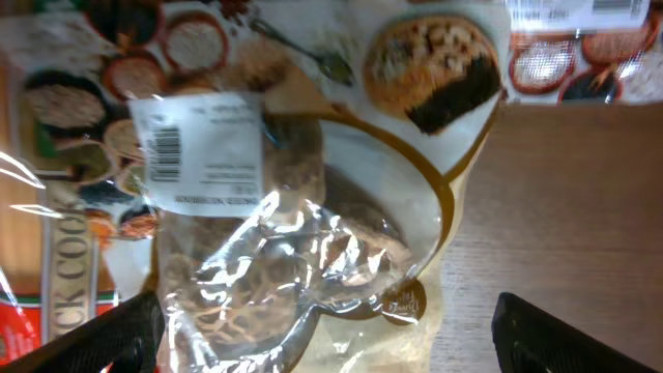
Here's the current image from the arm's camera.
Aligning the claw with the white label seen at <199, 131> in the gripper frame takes 43 mm left and 41 mm up.
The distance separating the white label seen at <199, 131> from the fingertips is 71 mm.
